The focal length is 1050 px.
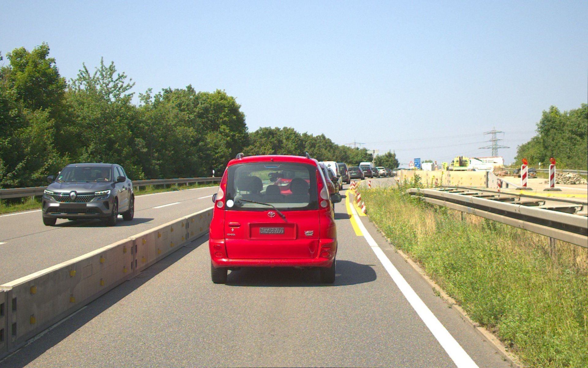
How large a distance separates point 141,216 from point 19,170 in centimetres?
1603

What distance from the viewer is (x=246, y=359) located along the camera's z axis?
8365 mm

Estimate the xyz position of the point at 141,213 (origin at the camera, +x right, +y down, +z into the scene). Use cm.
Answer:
(-440, 97, 3072)

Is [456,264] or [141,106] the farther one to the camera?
[141,106]

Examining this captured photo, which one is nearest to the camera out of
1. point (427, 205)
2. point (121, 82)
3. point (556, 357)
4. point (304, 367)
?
point (556, 357)

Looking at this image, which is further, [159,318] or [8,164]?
[8,164]

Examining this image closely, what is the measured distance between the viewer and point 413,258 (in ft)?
55.2

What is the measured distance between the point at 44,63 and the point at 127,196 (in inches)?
1215

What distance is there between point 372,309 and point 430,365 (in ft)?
10.4

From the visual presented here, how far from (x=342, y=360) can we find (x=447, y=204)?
45.5 feet

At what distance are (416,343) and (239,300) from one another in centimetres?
347

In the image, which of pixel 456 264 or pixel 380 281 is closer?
pixel 456 264

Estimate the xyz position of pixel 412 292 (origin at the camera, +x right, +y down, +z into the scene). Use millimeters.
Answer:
(1458, 1348, 12710)

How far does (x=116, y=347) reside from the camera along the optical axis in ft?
28.7

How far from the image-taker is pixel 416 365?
8.10m

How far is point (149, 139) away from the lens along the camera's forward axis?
73857 millimetres

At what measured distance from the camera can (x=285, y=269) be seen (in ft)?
41.9

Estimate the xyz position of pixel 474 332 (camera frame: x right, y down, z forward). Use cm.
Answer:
(167, 138, 960)

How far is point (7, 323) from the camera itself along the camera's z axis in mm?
8185

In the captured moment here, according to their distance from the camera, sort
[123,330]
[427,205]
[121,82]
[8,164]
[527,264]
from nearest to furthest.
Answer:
[123,330]
[527,264]
[427,205]
[8,164]
[121,82]

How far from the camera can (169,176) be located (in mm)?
77418

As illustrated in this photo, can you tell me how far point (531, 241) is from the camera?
1351 cm

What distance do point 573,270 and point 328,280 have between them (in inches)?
128
